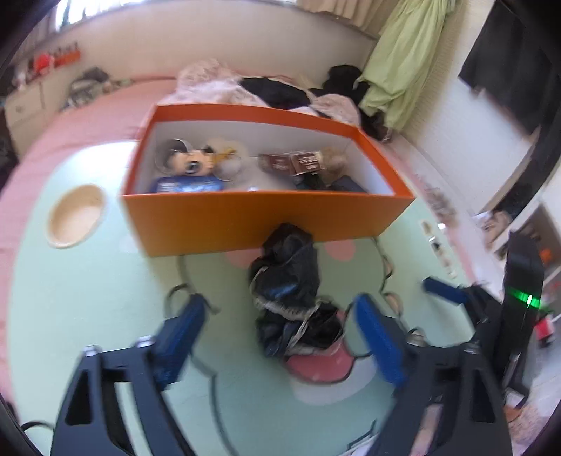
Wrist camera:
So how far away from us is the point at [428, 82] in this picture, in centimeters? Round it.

65 centimeters, roughly.

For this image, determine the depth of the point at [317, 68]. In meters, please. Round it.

Estimated at 1.03 meters.

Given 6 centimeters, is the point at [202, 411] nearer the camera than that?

No

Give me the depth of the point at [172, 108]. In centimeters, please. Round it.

I'd estimate 16 centimeters.

